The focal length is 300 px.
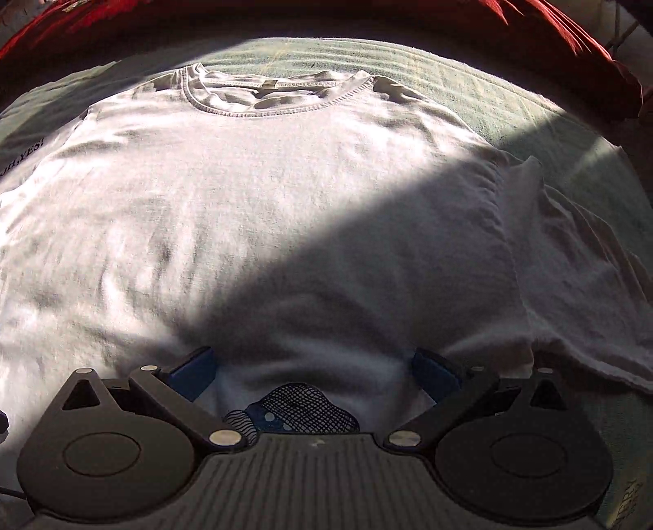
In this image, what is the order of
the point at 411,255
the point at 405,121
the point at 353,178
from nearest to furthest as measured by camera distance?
the point at 411,255 < the point at 353,178 < the point at 405,121

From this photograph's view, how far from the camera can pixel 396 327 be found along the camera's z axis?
144mm

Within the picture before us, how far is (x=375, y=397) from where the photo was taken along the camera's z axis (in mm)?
130

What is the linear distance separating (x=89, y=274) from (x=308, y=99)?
0.699ft

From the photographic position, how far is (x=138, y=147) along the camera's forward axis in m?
0.21

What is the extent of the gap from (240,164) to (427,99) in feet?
0.58

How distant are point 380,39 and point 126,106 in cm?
33.4

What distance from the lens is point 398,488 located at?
0.139ft

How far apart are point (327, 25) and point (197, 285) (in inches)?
16.94

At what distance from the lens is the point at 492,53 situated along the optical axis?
12.96 inches

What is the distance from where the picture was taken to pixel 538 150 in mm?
228

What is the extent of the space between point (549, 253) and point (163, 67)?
1.530 ft

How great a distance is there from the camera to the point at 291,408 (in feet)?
0.42

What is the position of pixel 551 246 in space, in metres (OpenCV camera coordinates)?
(0.171, -0.025, 0.172)

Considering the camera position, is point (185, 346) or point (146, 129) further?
point (146, 129)

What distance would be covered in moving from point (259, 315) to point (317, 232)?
5.5 cm

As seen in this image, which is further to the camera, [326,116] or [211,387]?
[326,116]

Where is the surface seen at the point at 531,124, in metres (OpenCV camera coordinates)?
(0.248, -0.181, 0.252)

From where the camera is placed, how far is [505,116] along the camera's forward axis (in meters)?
0.25

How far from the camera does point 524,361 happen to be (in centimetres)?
13.3

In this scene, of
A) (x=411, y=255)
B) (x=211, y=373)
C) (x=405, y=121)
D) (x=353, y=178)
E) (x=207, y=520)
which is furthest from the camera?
(x=405, y=121)

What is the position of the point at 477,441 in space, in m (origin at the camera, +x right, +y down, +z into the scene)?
(0.034, 0.034, 0.050)

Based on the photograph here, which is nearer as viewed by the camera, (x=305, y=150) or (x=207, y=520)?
(x=207, y=520)
